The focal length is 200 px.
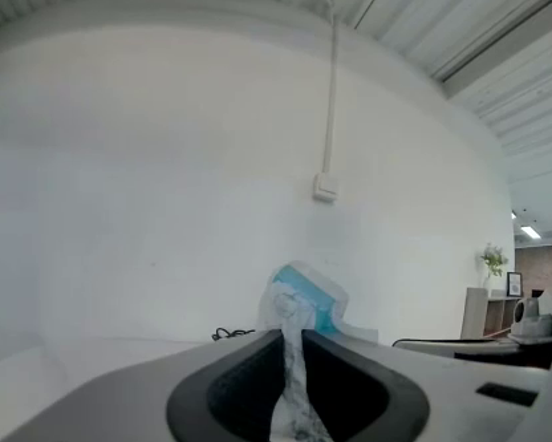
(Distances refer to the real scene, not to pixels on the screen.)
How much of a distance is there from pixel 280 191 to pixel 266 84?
49.3 centimetres

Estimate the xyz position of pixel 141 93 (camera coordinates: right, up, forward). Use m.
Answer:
(-0.542, 0.511, 0.660)

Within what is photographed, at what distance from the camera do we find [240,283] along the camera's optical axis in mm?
617

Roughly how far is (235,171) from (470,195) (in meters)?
1.454

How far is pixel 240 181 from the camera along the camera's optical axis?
0.678m

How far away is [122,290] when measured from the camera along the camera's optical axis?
1.766 feet

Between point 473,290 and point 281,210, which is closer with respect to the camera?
point 281,210

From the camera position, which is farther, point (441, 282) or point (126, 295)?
point (441, 282)

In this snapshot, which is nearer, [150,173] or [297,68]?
[150,173]

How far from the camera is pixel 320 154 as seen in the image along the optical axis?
2.504 ft

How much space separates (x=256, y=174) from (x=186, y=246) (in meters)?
0.333

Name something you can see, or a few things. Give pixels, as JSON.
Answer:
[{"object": "packet", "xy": [304, 296]}]

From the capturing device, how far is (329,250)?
70.0cm

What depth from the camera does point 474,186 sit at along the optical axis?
1025 mm

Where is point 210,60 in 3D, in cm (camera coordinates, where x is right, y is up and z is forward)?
(-29.8, 70.9, 74.7)

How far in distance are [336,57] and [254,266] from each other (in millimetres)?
1154

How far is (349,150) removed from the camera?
0.800 m

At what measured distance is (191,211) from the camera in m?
0.627
